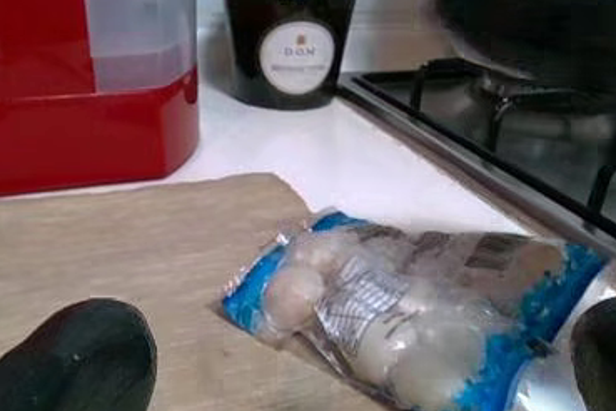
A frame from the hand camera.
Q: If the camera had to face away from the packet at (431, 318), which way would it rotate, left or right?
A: Left.
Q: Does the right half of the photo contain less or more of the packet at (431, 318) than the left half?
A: More.
